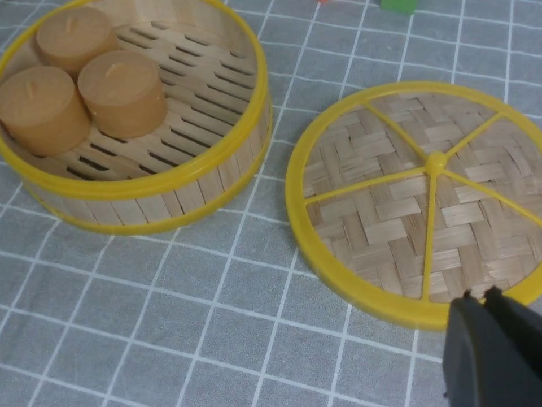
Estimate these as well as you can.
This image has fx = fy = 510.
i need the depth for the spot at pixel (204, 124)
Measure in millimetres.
433 millimetres
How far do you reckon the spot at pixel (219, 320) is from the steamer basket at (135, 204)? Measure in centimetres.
11 centimetres
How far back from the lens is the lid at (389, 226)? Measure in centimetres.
38 centimetres
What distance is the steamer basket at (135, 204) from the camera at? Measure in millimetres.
373 millimetres
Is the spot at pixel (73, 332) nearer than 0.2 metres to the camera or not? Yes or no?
no
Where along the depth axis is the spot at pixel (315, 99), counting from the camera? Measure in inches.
19 inches
